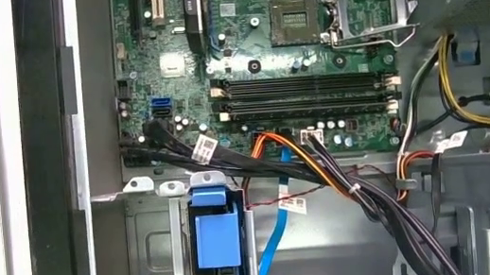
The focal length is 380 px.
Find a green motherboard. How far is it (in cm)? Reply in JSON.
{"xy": [246, 69], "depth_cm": 32.7}
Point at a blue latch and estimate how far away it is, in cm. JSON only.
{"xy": [217, 231], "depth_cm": 18.6}
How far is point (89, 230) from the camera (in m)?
0.175
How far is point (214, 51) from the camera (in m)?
0.325
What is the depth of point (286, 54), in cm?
32.8
